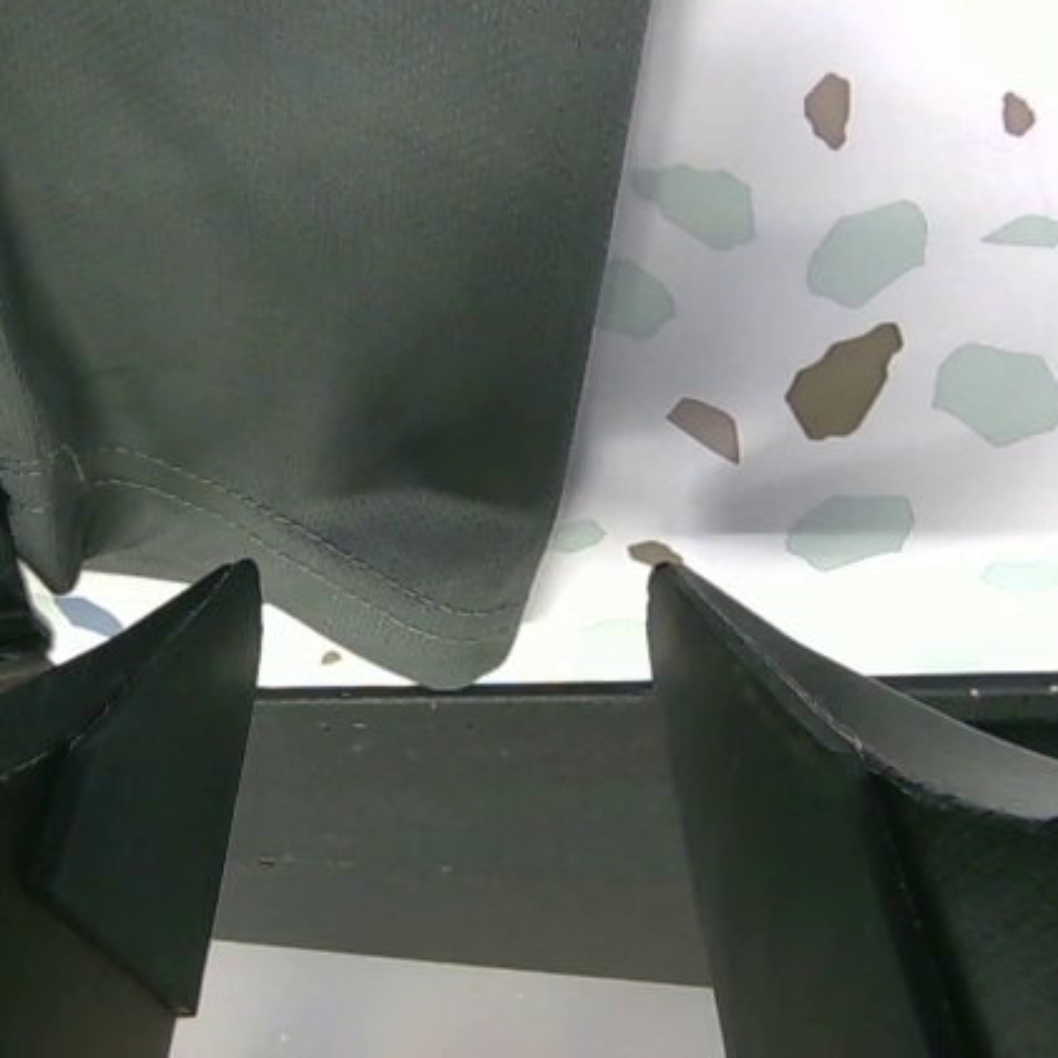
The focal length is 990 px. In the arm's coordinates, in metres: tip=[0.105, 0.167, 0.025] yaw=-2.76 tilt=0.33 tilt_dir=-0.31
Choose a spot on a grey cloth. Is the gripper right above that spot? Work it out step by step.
Grey cloth: pixel (131, 209)
Spot straight below the gripper: (473, 535)
Error right in the image ≈ -0.051 m
Error up in the image ≈ 0.048 m
Image right, in the arm's axes = (cos(yaw), sin(yaw)) = (cos(-2.76), sin(-2.76)) = (-0.928, -0.372)
Image up, in the arm's axes = (-sin(yaw), cos(yaw)) = (0.372, -0.928)
Move = error right × image right + error up × image up = -0.051 × (-0.928, -0.372) + 0.048 × (0.372, -0.928) = (0.065, -0.026) m
Goal = tip + move = (0.105, 0.167) + (0.065, -0.026) = (0.170, 0.141) m
Distance to move = √(0.065² + (-0.026)²) = 0.070 m
Lined up (within 0.02 m)? 0.070 ≥ 0.02, so no
